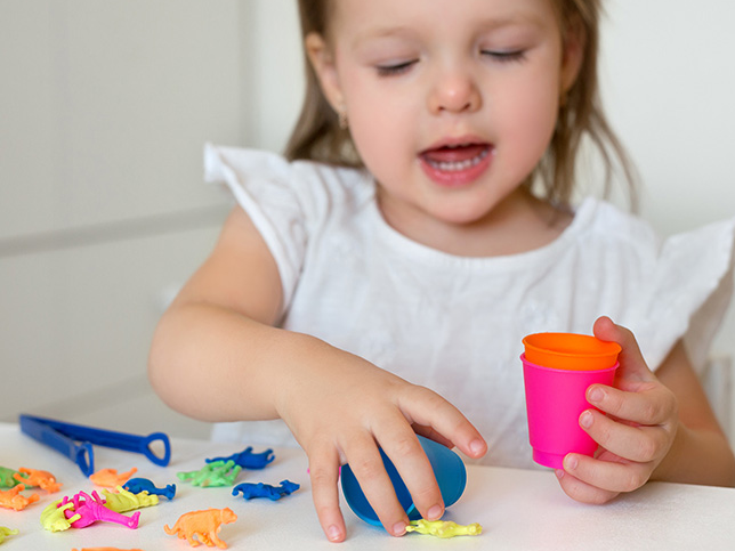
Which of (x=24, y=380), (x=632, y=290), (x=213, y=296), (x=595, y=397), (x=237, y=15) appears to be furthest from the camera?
(x=237, y=15)

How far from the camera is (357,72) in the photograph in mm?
1088

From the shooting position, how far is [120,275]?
1.99m

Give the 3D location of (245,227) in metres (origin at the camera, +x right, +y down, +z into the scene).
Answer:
(-0.14, -0.05, 1.11)

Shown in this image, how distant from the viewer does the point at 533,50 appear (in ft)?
3.47

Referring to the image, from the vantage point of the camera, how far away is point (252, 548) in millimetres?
548

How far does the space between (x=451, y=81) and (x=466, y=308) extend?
11.3 inches

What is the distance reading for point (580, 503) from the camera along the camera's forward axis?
641mm

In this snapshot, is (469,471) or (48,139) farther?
(48,139)

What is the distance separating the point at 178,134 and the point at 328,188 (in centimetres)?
99

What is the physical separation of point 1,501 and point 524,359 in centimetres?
34

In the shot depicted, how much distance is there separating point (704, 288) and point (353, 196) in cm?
43

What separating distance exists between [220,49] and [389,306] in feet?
4.19

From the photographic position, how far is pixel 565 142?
133 centimetres

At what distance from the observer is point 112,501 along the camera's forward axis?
0.60 metres

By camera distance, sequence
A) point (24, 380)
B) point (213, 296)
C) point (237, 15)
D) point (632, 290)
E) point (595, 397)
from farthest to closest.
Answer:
1. point (237, 15)
2. point (24, 380)
3. point (632, 290)
4. point (213, 296)
5. point (595, 397)

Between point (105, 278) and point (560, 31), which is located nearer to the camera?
point (560, 31)

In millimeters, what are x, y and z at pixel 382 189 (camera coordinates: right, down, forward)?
(19, -110, 1262)

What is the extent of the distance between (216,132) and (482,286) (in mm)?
1228

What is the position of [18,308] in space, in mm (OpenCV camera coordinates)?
(-628, 60, 1738)

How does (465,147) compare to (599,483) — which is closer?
(599,483)

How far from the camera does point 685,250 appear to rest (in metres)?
1.19

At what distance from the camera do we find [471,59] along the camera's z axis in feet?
3.34
